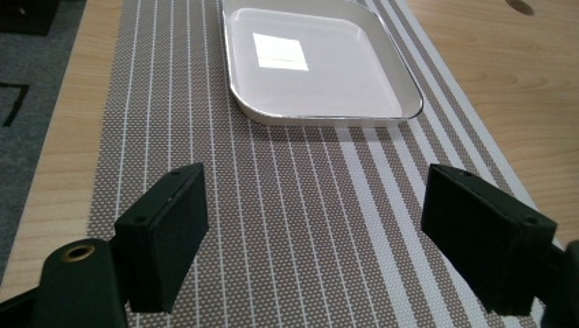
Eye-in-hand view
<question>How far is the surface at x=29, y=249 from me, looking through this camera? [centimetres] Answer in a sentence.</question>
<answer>Seen from the camera, the surface at x=29, y=249 lies at a depth of 13.6 cm.</answer>
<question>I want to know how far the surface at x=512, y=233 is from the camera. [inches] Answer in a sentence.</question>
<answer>The estimated depth of the surface at x=512, y=233 from the camera is 2.5 in.</answer>
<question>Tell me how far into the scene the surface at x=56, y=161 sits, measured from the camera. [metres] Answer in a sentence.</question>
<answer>In camera coordinates, the surface at x=56, y=161 has a depth of 0.159 m.</answer>
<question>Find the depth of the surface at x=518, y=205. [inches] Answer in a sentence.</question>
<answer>The surface at x=518, y=205 sits 2.7 in from the camera.</answer>
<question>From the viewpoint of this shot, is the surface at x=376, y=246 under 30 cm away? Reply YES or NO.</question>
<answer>YES.</answer>
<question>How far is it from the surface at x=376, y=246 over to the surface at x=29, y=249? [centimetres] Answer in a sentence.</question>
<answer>Measured in 3D, the distance from the surface at x=376, y=246 to the surface at x=29, y=249 is 17.8 cm.</answer>
